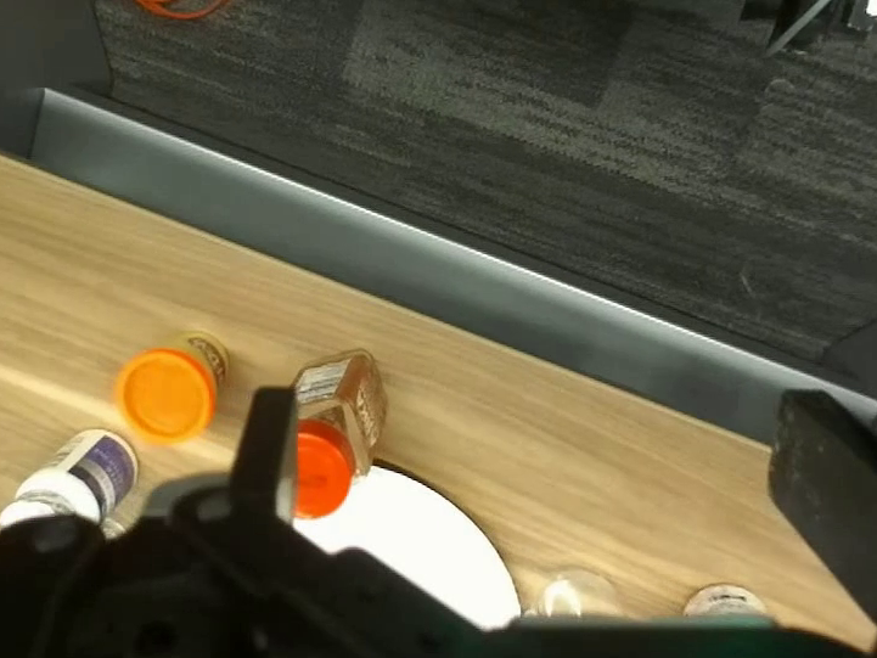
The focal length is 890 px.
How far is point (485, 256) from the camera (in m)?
1.316
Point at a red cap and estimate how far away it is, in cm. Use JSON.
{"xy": [325, 457], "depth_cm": 39.0}
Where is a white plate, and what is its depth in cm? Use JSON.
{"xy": [395, 518], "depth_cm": 49.6}
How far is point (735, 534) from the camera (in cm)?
48.8
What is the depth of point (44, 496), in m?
0.461
